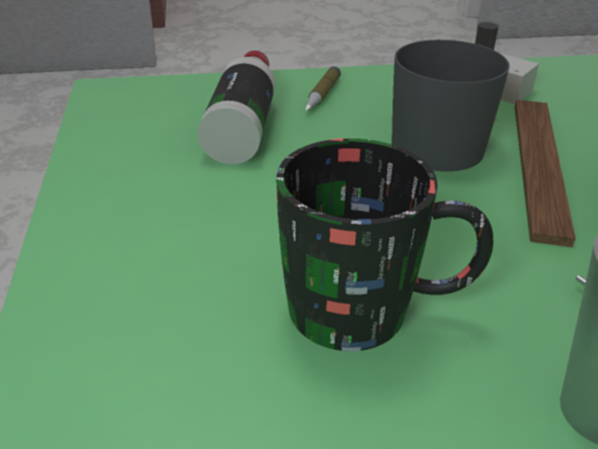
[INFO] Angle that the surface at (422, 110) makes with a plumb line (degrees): 4
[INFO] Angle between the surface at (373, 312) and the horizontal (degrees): 85
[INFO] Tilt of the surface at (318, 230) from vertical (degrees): 1
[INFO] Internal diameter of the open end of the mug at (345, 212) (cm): 8.4
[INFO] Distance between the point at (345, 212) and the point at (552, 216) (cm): 18.3
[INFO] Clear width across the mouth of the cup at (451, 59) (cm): 9.5
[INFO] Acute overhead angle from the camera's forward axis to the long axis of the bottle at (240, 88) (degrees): 5
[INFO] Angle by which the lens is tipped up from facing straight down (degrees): 54
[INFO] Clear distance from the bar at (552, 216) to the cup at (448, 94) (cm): 3.2
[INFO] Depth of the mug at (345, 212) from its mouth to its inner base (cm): 10.0
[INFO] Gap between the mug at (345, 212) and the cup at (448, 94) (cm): 14.7
